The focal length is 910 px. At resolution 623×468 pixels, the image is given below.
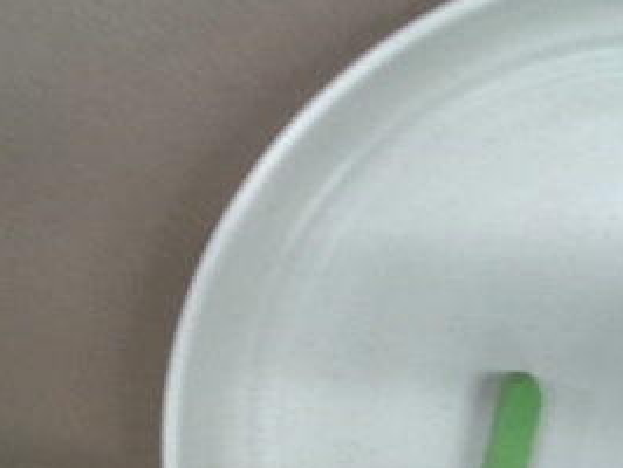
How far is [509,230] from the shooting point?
18.8 centimetres

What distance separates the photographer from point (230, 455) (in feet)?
0.619

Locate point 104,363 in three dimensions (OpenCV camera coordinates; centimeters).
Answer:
(-4.6, 2.9, 20.6)

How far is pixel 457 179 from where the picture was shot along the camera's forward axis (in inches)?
7.32

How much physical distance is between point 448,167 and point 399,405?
5.3 centimetres

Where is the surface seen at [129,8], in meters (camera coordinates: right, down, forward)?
(-0.036, -0.045, 0.193)

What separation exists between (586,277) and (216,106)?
0.086 m

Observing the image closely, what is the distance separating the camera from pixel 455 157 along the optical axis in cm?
18.5

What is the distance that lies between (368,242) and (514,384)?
0.044m

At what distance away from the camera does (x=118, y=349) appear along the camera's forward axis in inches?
8.07

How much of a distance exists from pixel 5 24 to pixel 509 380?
0.128 metres

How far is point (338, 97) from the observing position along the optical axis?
0.165 m

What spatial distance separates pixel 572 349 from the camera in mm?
191

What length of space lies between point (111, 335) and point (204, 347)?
34 mm

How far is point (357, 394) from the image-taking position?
19.5 centimetres

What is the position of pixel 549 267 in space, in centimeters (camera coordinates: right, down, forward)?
(5.1, 0.7, 18.9)

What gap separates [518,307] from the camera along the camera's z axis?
191 mm

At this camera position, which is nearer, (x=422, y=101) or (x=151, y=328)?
(x=422, y=101)

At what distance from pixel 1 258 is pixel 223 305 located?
2.22 inches
